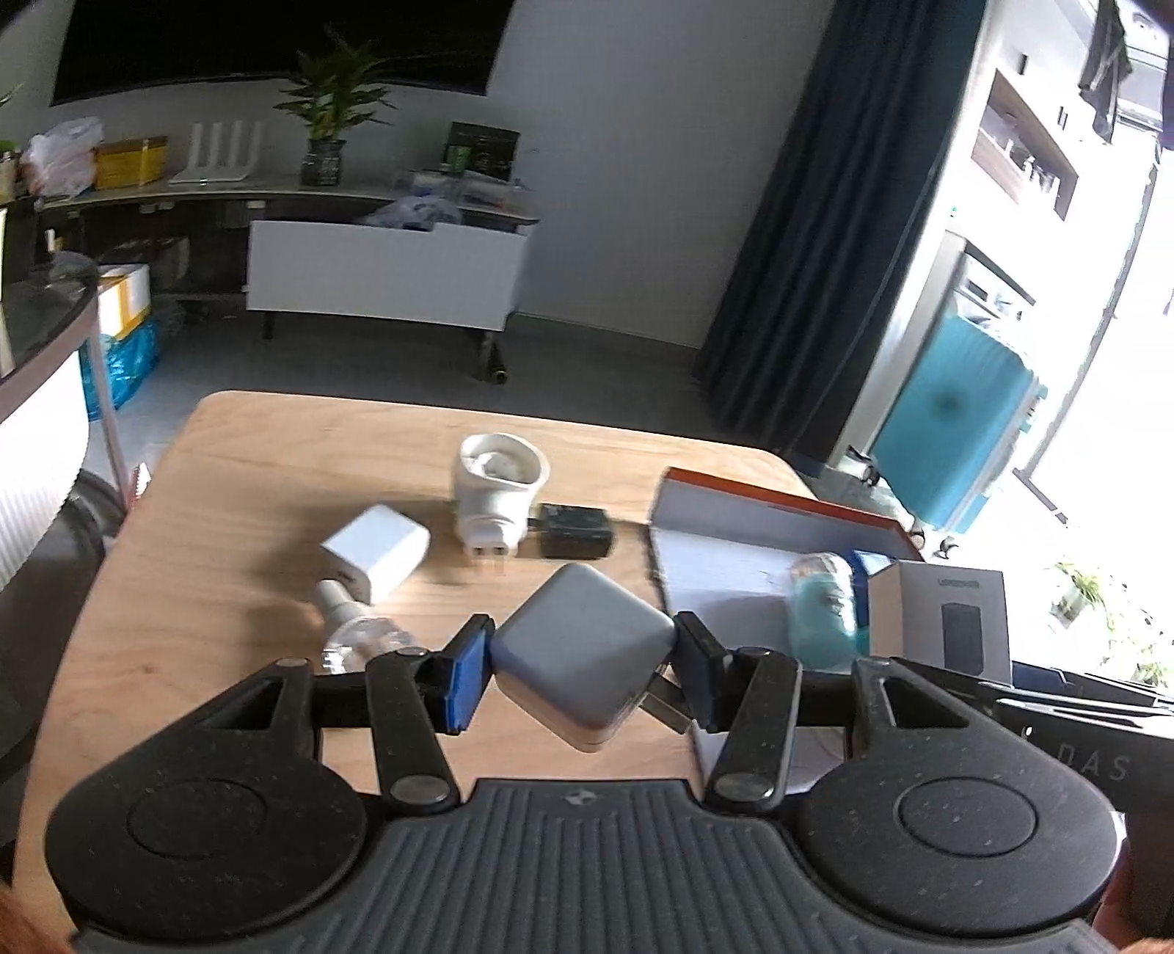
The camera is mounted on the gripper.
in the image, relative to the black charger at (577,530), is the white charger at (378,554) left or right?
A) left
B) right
A

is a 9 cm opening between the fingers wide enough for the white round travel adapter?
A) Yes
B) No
A

